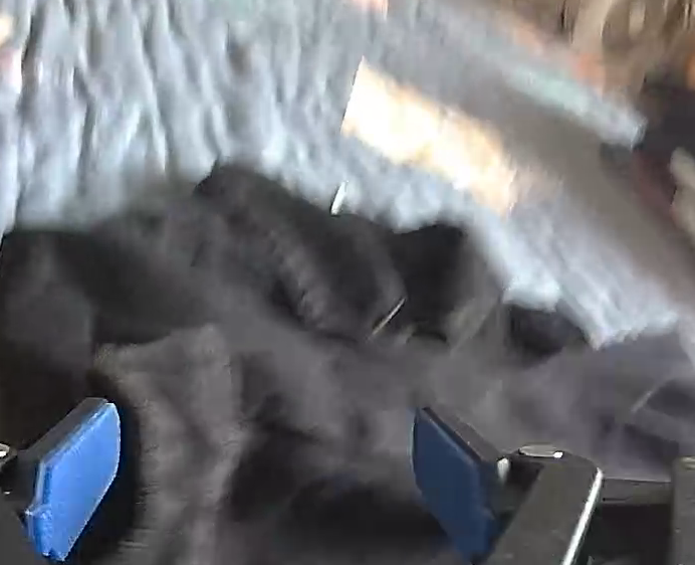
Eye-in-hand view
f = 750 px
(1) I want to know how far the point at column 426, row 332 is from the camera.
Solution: 41.3 centimetres
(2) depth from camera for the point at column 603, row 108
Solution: 131.8 centimetres
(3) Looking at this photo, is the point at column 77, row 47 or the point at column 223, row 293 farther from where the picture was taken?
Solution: The point at column 77, row 47
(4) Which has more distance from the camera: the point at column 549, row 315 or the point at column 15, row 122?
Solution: The point at column 549, row 315
